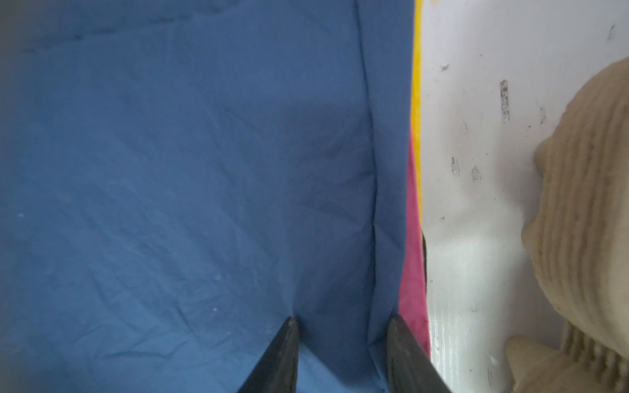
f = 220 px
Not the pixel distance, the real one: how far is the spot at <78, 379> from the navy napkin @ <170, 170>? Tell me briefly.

The distance from the spot at <78, 379> to the navy napkin @ <170, 170> is 9.7 cm.

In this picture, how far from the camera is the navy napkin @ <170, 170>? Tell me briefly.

From where the picture was taken, the navy napkin @ <170, 170> is about 8.7 cm away.

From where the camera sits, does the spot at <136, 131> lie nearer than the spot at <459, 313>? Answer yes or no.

Yes

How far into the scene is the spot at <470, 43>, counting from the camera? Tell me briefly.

The distance between the lens and the spot at <470, 43> is 12.7 cm.

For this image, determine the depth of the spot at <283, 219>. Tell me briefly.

The camera is separated from the spot at <283, 219> by 8.7 cm.

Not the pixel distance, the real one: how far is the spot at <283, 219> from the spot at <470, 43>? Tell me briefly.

The Euclidean distance from the spot at <283, 219> to the spot at <470, 43> measures 14.2 cm.

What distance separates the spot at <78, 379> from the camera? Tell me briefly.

The depth of the spot at <78, 379> is 9.7 cm.

